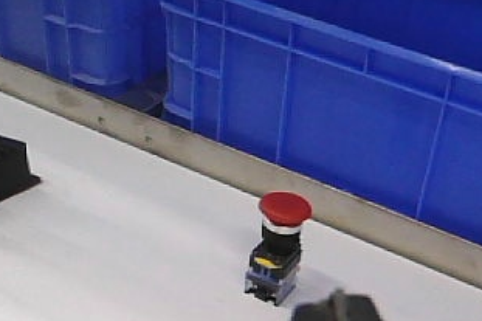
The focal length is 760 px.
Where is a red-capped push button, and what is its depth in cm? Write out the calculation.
Location: (285, 208)
Edges: (261, 210), (312, 210)
Size in pixels = 312 - 261 = 51 px
True size ~ 3.7 cm
Distance = focal length * true size / size in pixels = 760 * 3.7 / 51 = 55.1 cm
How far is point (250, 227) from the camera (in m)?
0.654
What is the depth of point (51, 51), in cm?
76.2
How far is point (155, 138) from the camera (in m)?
0.735
